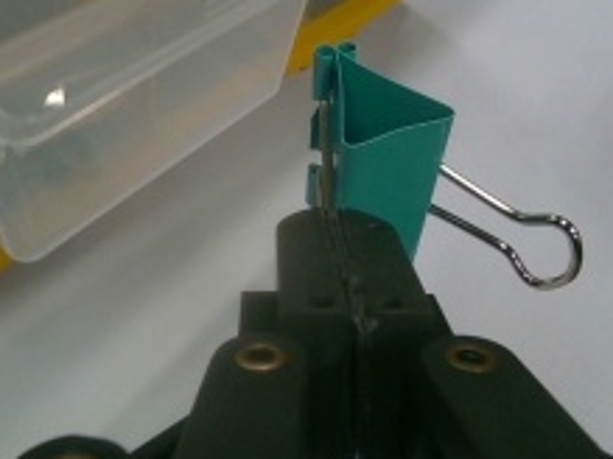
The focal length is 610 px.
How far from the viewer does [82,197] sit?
171 mm

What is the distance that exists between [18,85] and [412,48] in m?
0.379

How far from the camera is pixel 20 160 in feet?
0.462

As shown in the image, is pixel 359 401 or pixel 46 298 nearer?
pixel 359 401

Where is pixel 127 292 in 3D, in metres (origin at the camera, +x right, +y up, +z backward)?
(-0.089, -0.031, -0.298)

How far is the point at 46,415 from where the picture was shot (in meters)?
0.259

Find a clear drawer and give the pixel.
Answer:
[57,43]

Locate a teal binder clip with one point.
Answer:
(384, 160)

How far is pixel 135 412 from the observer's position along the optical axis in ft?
0.882

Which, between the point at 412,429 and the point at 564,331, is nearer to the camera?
the point at 412,429

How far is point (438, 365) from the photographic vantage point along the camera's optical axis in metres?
0.071

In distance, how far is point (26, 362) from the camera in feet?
0.881

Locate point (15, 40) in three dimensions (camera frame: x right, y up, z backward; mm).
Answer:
(-54, 35, -108)

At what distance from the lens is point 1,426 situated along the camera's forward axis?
25.2 cm

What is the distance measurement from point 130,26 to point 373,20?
0.361 metres

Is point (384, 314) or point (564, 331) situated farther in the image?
point (564, 331)

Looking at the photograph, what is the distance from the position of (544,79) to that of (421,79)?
4.00 inches

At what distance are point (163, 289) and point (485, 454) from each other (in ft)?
0.857

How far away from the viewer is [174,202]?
1.089ft
